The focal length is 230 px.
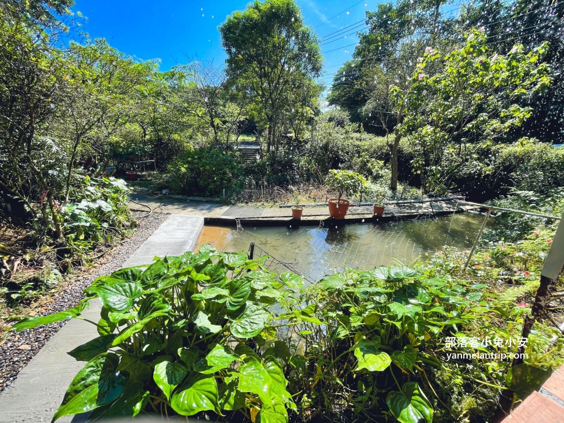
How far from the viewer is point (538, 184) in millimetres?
5699

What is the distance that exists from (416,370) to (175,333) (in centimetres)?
119

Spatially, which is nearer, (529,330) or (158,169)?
(529,330)

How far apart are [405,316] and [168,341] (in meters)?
1.12

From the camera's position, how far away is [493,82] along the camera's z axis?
590cm

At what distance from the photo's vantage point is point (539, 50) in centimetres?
517

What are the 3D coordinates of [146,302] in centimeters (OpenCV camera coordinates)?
(-59, 40, 103)

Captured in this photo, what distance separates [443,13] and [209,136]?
379 inches

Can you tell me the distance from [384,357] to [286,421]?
48 cm

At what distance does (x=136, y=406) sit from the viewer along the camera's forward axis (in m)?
0.83

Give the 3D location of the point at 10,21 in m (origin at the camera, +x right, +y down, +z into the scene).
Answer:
(-2.47, -1.73, 2.12)

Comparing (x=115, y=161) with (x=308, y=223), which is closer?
(x=308, y=223)

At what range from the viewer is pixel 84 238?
10.7 feet

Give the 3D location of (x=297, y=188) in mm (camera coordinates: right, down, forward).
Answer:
(533, -804, 8016)

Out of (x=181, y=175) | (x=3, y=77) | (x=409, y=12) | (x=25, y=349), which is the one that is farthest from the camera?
(x=409, y=12)

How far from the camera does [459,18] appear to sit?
11359 millimetres

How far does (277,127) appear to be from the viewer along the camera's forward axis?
991cm

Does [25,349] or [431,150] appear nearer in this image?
[25,349]

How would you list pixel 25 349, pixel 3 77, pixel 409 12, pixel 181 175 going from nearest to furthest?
pixel 25 349, pixel 3 77, pixel 181 175, pixel 409 12

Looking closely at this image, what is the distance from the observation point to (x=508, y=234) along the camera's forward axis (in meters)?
3.87

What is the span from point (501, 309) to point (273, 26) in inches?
384

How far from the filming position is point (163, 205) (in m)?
6.21

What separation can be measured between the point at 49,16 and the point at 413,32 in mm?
10034
